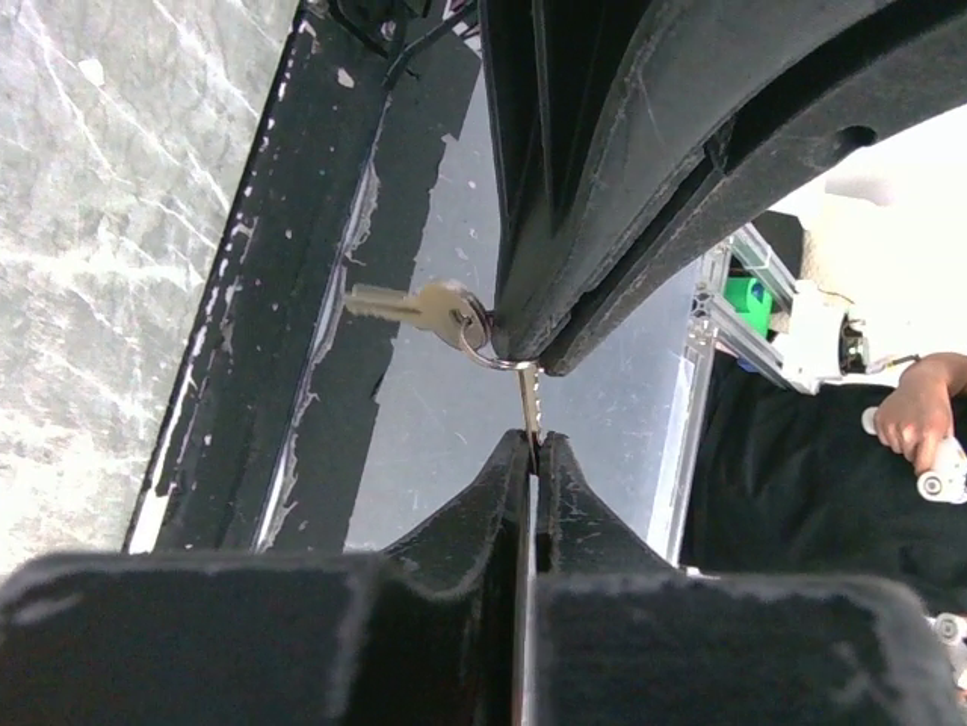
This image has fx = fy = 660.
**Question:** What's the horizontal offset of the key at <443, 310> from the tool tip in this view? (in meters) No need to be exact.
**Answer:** left by 0.02 m

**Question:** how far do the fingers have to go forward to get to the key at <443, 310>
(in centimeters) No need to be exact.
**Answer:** roughly 1 cm

